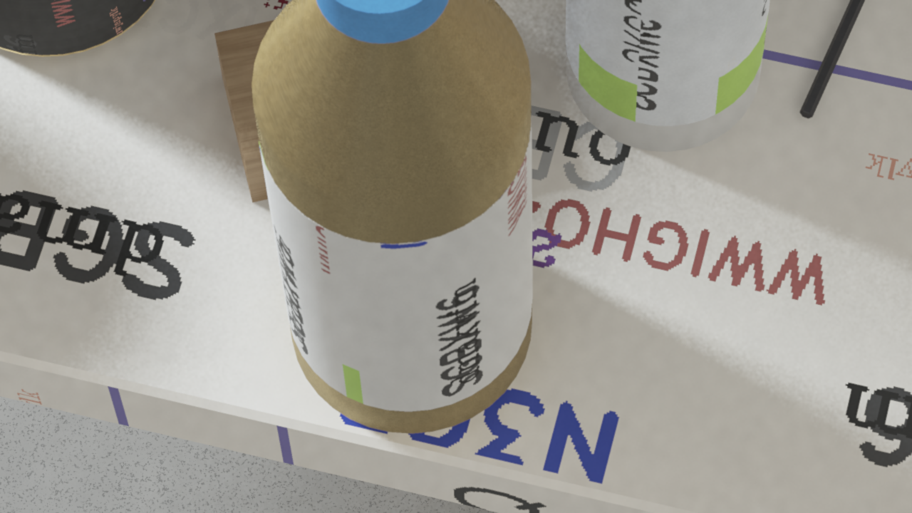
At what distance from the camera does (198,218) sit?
0.89 metres

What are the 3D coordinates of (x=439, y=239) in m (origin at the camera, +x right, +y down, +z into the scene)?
(-0.004, -0.004, 0.764)

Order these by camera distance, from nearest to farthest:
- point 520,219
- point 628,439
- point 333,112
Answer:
point 333,112
point 520,219
point 628,439

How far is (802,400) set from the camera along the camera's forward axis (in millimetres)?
866

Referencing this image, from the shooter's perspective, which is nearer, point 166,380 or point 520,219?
point 520,219

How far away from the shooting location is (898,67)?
90.8cm

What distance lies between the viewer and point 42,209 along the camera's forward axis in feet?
2.94

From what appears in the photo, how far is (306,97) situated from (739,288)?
185 mm

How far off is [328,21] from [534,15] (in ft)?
0.69

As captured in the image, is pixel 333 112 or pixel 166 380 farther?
pixel 166 380

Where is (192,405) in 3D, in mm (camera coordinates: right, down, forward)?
(-70, 39, 871)

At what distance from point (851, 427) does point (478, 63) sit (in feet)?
0.60

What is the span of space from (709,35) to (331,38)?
0.498 feet

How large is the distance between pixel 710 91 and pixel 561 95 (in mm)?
51

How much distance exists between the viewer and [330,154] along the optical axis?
0.74m

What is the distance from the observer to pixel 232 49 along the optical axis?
886 mm

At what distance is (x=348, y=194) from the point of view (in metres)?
0.74

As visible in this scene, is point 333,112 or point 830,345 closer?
point 333,112

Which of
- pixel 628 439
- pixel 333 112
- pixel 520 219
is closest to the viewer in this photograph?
pixel 333 112

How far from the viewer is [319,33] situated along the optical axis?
72.7 cm

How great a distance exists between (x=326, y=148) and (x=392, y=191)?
1.8 centimetres

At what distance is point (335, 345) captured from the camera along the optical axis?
826mm

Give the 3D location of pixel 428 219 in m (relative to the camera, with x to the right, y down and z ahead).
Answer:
(-0.006, -0.009, 0.753)
